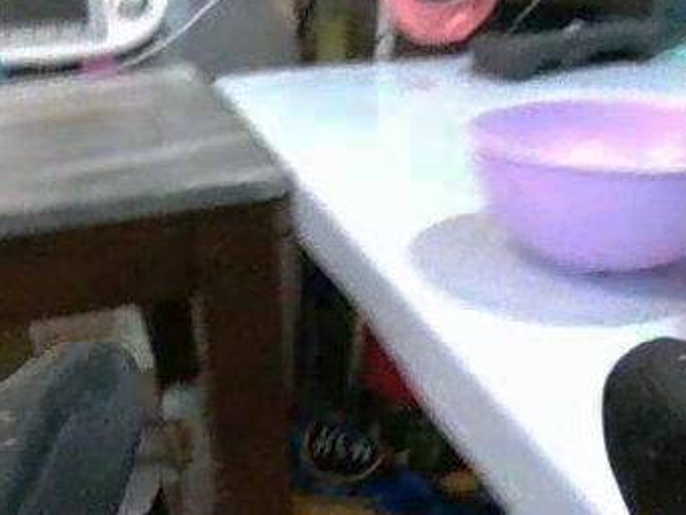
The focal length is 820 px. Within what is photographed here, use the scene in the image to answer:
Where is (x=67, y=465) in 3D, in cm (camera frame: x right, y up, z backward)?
(-2.5, -1.9, -7.2)

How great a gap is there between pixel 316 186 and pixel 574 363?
0.794 ft

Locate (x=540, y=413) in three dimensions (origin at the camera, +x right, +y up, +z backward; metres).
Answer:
(0.068, -0.055, -0.281)

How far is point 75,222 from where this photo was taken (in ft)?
1.638

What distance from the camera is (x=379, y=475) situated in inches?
38.47

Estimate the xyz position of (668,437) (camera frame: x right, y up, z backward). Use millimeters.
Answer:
(34, -19, -85)

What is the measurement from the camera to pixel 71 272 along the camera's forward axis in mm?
530

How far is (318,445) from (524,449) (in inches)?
30.20

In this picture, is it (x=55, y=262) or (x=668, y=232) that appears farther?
(x=55, y=262)

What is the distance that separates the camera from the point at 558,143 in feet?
1.433

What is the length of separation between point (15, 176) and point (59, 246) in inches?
2.52

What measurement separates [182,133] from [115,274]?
0.136 metres

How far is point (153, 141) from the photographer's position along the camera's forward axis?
0.603 meters

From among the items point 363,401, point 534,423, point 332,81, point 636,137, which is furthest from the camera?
point 363,401

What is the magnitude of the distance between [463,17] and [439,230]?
1.565 feet

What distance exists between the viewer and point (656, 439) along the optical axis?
0.286 ft

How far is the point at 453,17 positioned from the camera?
0.851 m

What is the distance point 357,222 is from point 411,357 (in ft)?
0.368

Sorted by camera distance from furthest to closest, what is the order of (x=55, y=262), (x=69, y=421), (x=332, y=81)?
(x=332, y=81), (x=55, y=262), (x=69, y=421)

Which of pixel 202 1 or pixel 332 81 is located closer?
pixel 332 81

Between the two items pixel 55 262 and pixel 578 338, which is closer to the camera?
pixel 578 338

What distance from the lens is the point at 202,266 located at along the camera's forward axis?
0.558m

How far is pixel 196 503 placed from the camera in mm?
971
